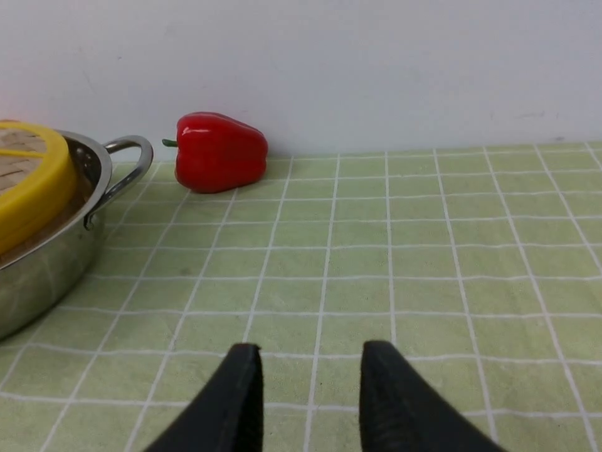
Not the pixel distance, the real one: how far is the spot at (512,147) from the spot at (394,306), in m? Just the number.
0.270
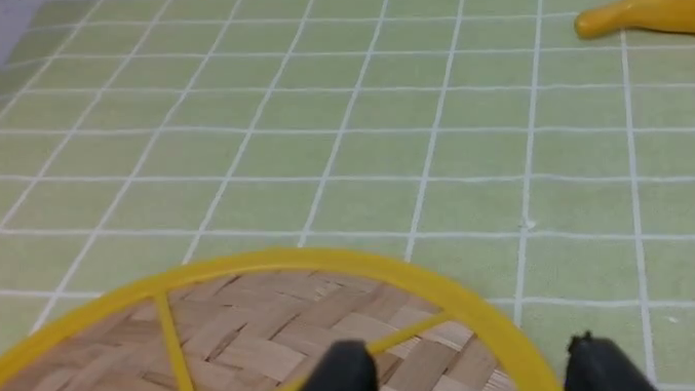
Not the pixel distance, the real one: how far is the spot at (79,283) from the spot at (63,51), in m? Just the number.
0.198
